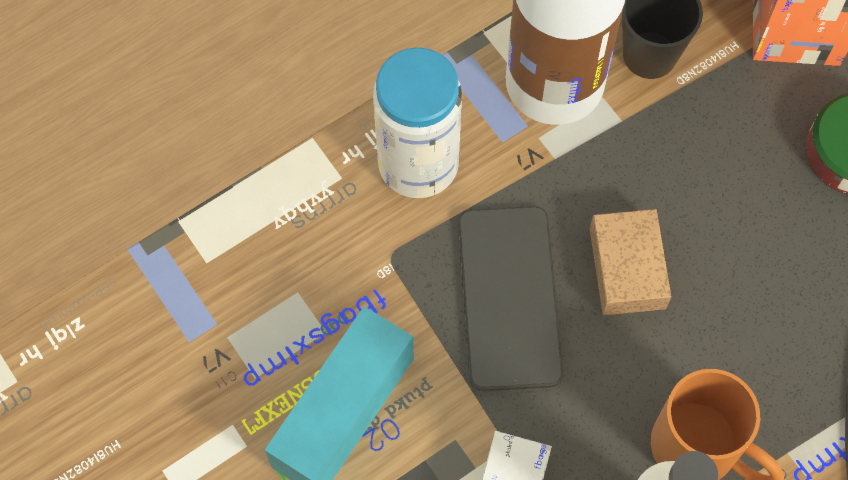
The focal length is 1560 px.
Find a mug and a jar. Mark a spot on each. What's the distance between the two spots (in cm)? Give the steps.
Mug: pixel (713, 424), depth: about 126.3 cm
Jar: pixel (417, 122), depth: about 120.2 cm
Difference in the image plane: about 33.9 cm
Depth difference = 126.3 - 120.2 = 6.1 cm
Distance = sqrt(difference in the image plane^2 + depth difference^2) = sqrt(33.9^2 + 6.1^2) = 34.4 cm
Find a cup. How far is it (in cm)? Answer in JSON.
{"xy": [659, 29], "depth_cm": 138.9}
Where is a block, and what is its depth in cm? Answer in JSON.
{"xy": [342, 399], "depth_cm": 121.3}
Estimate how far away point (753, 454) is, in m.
1.176
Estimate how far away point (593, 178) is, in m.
1.346
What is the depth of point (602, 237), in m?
1.292
